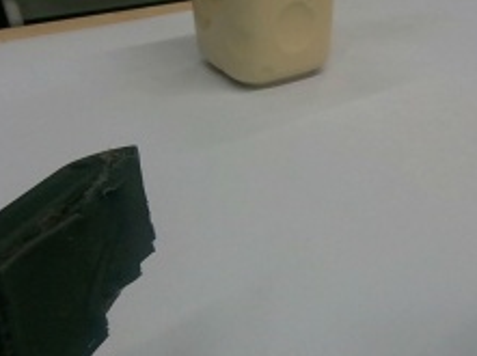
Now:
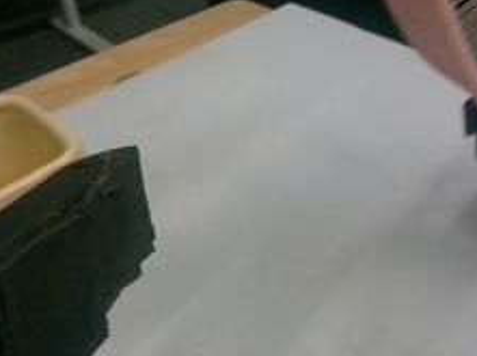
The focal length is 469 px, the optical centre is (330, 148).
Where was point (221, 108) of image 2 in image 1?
[398, 9]
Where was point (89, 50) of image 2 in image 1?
hidden
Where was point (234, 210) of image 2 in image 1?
[417, 54]
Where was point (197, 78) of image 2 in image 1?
out of view
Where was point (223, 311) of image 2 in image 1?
[416, 97]
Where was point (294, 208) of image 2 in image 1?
[472, 60]
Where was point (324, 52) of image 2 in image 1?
out of view
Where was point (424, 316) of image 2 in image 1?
out of view
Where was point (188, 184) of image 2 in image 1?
[376, 39]
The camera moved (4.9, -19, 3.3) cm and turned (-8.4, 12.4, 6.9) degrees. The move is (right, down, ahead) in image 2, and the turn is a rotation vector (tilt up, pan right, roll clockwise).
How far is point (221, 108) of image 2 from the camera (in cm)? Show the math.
In image 1: (398, 9)
Lens distortion: small
Without the rotation = (398, 9) rotated by (8.4, -12.4, -6.9) degrees = (275, -71)
Parallax in y = -71 - 108 = -179 px
Pixels from centre = -71 - 148 = -219 px
Depth = (focal length * move down - pixels from centre * move ahead) / parallax = (469 * (-19) - (-219) * 3.3) / (-179) = (-8911 - (-722.7)) / (-179) = -8188.3 / (-179) = 45.7 cm
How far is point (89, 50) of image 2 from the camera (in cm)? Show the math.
In image 1: hidden, so can't triangulate
Estimated depth: about 162.9 cm
